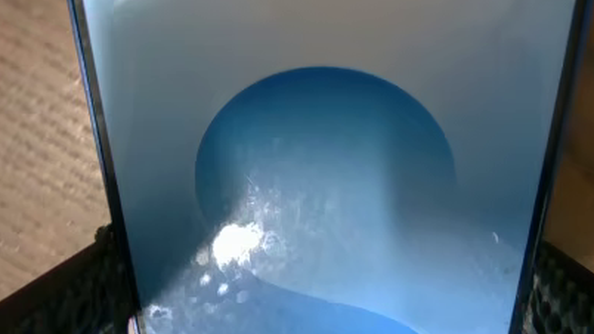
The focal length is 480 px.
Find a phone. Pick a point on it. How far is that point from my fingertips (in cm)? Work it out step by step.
Where the fingertips would meet: at (324, 266), depth ≈ 9.5 cm
Phone: at (328, 9), depth ≈ 6.9 cm
Forward = object depth - fingertip depth = 6.9 - 9.5 = -2.6 cm
Right of the fingertips ≈ 0.1 cm
Down from the fingertips ≈ -4.6 cm
Total distance = √(forward² + right² + down²) = √((-2.6)² + 0.1² + (-4.6)²) = 5.3 cm
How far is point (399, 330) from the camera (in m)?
0.09
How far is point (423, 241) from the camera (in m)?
0.08
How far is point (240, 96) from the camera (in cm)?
7.4
